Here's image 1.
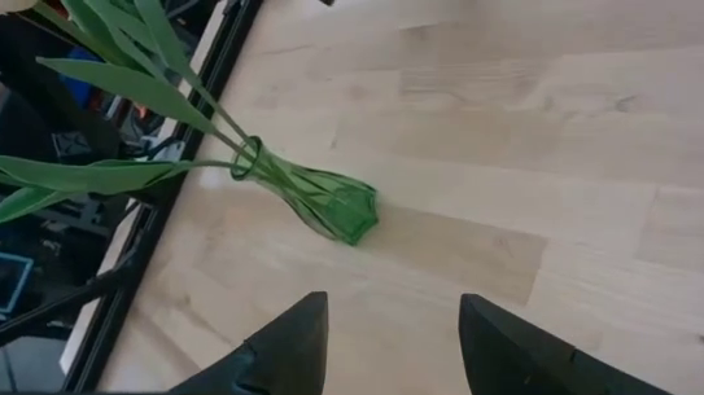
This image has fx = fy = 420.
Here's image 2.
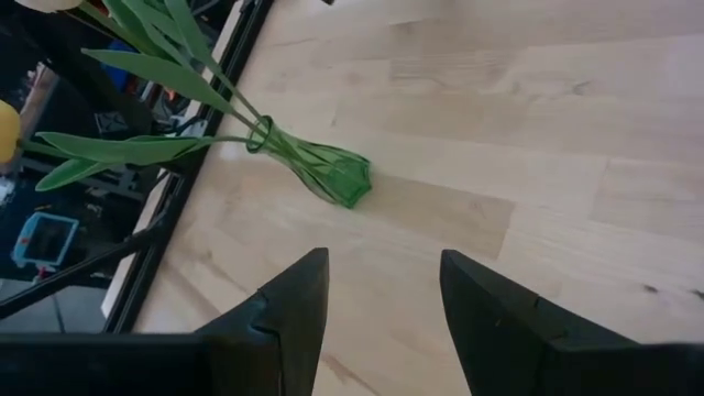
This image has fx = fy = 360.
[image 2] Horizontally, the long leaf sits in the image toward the left.
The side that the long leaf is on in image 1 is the left.
